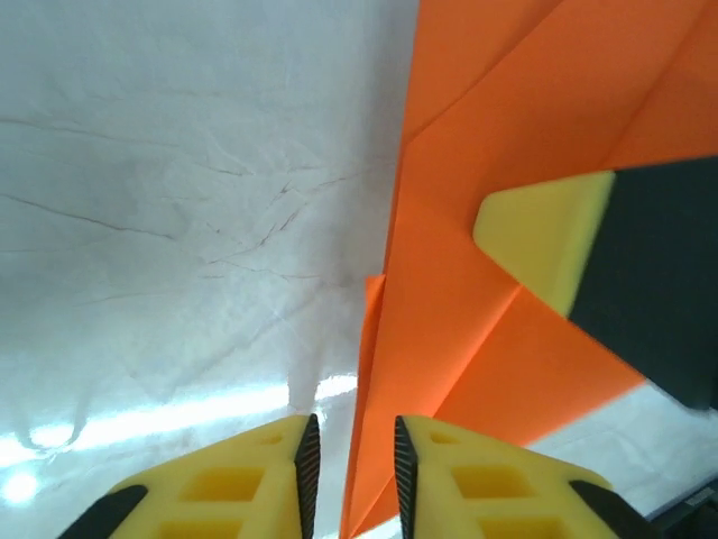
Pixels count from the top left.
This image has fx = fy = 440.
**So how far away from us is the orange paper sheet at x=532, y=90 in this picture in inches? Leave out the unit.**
5.3

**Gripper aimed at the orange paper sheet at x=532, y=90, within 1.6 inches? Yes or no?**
no

